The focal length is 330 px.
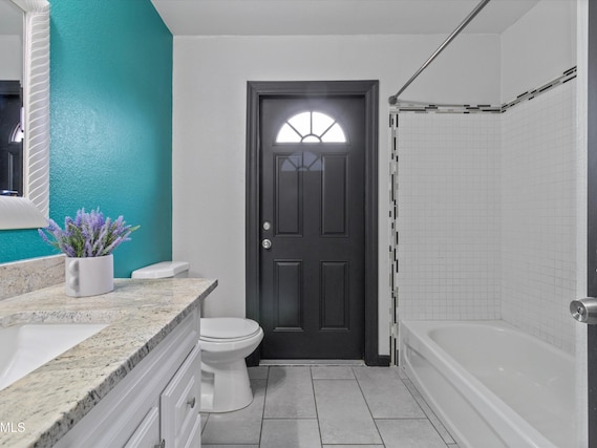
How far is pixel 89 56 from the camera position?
4.49 feet

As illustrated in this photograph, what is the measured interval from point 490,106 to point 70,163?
2.59 metres

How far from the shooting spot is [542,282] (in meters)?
2.00

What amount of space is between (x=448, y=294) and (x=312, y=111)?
1649 millimetres

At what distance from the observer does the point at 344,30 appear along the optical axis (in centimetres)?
232

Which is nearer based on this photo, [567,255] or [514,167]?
[567,255]

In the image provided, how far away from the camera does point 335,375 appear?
2250 mm

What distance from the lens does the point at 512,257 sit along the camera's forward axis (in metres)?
2.28

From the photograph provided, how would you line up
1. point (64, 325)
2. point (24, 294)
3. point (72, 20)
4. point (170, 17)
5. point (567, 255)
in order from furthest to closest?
point (170, 17)
point (567, 255)
point (72, 20)
point (24, 294)
point (64, 325)

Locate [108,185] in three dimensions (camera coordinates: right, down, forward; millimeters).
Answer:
(-907, -185, 1533)

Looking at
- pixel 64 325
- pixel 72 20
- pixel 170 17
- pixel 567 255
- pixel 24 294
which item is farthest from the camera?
pixel 170 17

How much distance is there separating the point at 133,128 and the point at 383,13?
171cm

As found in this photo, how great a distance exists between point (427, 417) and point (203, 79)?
8.41 ft

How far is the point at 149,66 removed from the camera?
1.97 meters

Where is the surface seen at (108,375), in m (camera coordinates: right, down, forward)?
(-0.29, 0.23, 0.49)

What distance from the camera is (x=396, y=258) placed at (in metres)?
2.38

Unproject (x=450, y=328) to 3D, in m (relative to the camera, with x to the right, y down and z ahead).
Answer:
(1.01, 0.70, 2.24)

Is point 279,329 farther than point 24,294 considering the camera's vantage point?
Yes

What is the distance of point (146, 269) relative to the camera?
186 cm

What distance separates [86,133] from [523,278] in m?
2.59

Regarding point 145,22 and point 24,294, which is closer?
point 24,294

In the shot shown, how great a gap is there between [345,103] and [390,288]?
4.58 feet

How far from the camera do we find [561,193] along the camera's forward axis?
185 cm
